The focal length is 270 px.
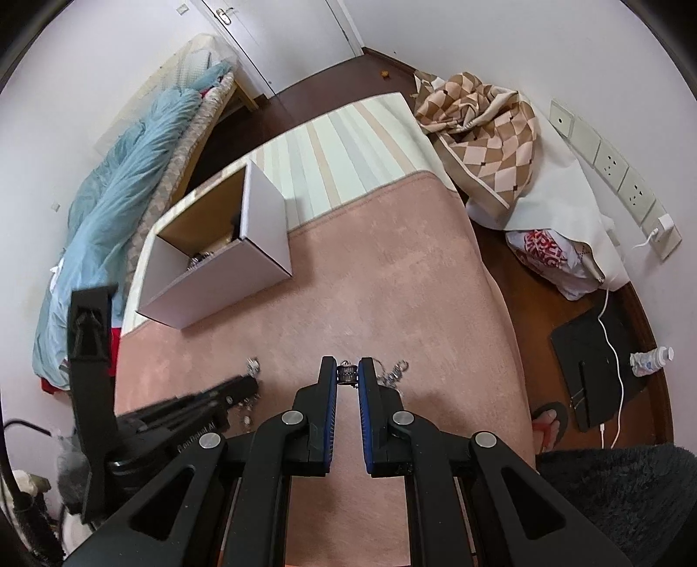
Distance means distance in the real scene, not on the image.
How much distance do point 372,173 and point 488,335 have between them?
0.663 ft

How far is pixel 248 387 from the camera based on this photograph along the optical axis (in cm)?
20.2

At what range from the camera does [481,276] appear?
18.7cm

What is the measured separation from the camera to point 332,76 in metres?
1.547

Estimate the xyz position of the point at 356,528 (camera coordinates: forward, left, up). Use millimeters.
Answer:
(142, -7, -170)

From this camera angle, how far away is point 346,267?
233 mm

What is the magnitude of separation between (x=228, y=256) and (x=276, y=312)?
0.069m

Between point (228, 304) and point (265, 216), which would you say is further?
point (228, 304)

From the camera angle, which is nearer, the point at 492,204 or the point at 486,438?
the point at 486,438

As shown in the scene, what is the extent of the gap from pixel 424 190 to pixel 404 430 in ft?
0.730

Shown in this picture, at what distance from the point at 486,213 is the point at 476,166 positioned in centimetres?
11.6

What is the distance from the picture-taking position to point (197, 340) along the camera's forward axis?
0.276 metres

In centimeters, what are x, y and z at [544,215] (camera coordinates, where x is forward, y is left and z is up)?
(42.4, -40.6, 16.8)

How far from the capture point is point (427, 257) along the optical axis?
0.207 metres

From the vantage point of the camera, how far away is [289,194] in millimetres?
309

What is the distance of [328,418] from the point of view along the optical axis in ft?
0.258

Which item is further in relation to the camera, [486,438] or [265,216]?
[265,216]

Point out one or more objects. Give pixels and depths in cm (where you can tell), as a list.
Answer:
- striped cloth (349,143): 30.9 cm
- white open box (218,278): 22.7 cm
- blue-covered bed (122,174)
- checked cloth (479,117): 50.5 cm
- floor (533,320): 52.5 cm
